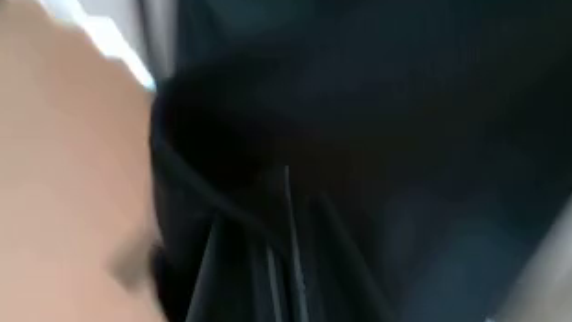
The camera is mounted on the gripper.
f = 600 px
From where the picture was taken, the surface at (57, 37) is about five feet away.
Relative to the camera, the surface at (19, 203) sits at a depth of four feet.
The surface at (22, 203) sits four feet from the camera.
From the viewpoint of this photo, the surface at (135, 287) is four feet away.
